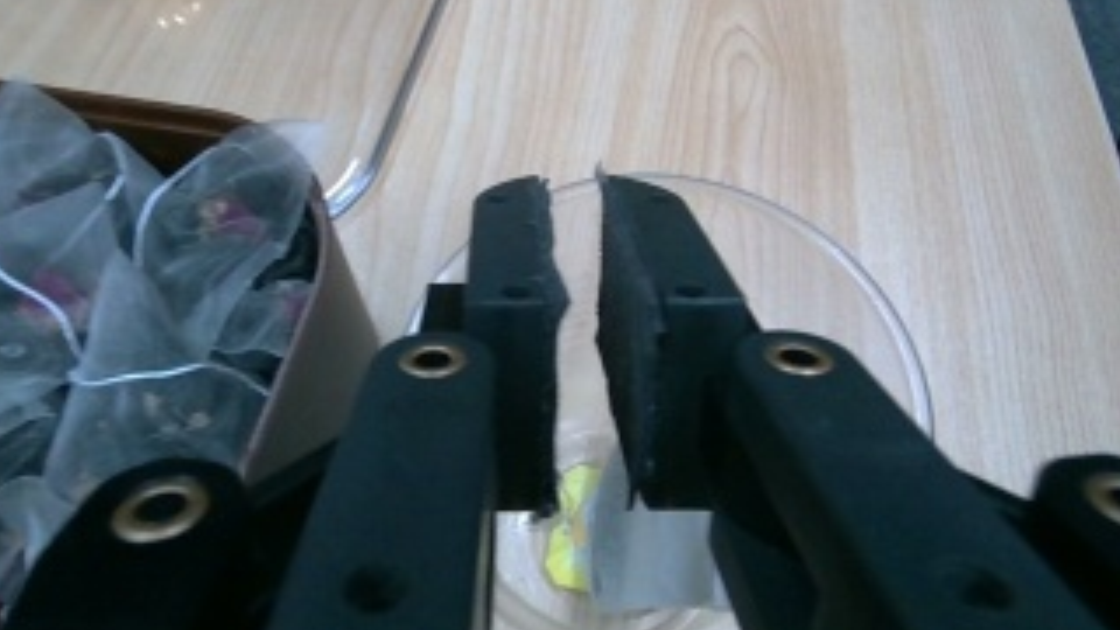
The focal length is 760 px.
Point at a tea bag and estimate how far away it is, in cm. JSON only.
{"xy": [225, 211], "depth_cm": 16.1}
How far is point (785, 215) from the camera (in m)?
0.23
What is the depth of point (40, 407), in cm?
13.8
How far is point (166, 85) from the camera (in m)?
0.27
